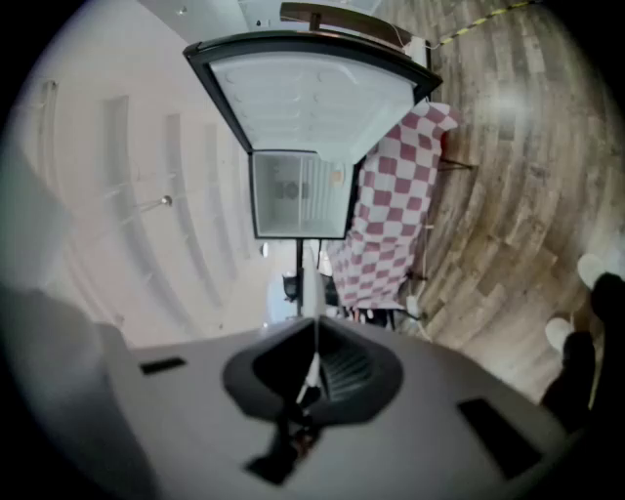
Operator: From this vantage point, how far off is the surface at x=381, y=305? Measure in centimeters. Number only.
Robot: 85.6
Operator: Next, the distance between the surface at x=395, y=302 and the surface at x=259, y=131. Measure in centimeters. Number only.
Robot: 113.8
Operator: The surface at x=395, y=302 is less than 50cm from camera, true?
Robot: No
